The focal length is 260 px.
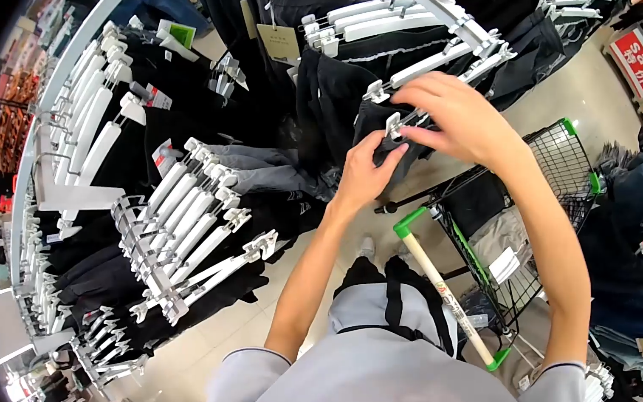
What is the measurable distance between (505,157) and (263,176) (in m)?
0.389

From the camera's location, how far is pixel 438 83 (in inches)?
9.88

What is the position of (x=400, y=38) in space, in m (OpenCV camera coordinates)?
(0.133, -0.306, 0.401)

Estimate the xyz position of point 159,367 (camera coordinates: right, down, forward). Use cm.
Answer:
(-130.5, 119.8, 138.4)

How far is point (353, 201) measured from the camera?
40.7 cm

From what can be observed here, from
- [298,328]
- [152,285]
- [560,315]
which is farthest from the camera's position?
[298,328]

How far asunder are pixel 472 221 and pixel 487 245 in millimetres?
118

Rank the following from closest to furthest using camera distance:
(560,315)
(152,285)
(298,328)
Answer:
(560,315), (152,285), (298,328)

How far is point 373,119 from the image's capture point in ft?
1.436

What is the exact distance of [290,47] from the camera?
423 mm

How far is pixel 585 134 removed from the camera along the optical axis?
4.220 ft

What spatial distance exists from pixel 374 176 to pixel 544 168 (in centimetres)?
108.8

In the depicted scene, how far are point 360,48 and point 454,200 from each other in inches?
26.77

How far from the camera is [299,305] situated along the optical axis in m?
0.397

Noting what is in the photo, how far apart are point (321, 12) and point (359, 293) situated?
0.595 metres

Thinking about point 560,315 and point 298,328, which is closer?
point 560,315

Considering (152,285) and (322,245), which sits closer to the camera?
(152,285)

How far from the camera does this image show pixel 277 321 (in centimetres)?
38.1

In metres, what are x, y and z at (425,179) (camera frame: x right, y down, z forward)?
(0.656, -0.145, 1.551)

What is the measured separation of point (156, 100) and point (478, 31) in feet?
1.708

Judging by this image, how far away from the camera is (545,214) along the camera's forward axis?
0.679ft

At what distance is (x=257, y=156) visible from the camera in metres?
0.564
